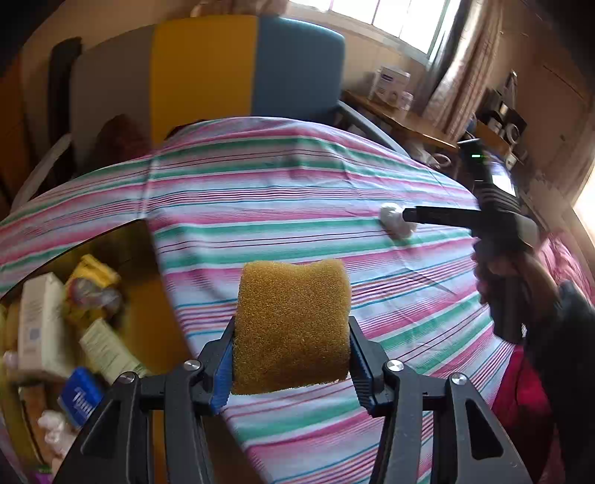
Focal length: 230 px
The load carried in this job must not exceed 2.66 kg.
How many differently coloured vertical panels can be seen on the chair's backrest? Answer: Three
Am I right that the point at (244, 120) is closer to the camera than the spot at (396, 222), or not? Answer: No.
Between the container at (141, 283) and the striped tablecloth at (279, 209), how much farther out is the latter (cm)? Answer: Close to 11.2 centimeters.
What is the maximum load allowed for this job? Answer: The maximum load allowed is 2.66 kg.
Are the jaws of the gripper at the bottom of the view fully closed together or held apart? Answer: Held apart, around an object
What depth would a depth sensor at the camera report for the point at (171, 181) (cm)? Answer: It's 31.3 centimeters away.
From this vantage point, how far off is the yellow sponge at (292, 324) (cm)? Answer: Somewhere near 9.4 centimeters.
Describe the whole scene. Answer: A black two-jawed gripper holds a brownish-yellow sponge above a surface covered with a striped cloth, beside a bin of assorted packets and boxes. On the right, a person's hand holds another dark device pointing towards a small white item on the cloth. A chair, a window with curtains and a wooden side table are in the background.
